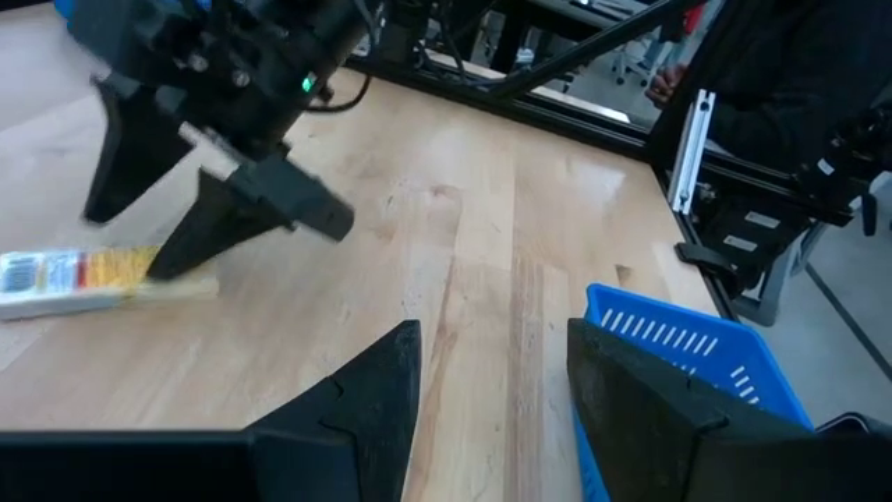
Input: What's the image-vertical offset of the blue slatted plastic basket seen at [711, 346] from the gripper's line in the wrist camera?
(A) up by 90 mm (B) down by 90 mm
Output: (B) down by 90 mm
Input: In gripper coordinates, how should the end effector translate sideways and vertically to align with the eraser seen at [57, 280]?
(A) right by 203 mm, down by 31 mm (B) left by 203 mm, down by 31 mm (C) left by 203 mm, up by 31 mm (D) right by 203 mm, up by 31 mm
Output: (B) left by 203 mm, down by 31 mm
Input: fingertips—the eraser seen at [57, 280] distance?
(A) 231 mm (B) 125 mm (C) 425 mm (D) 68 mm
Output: (A) 231 mm
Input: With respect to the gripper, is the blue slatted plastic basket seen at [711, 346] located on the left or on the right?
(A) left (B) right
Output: (B) right
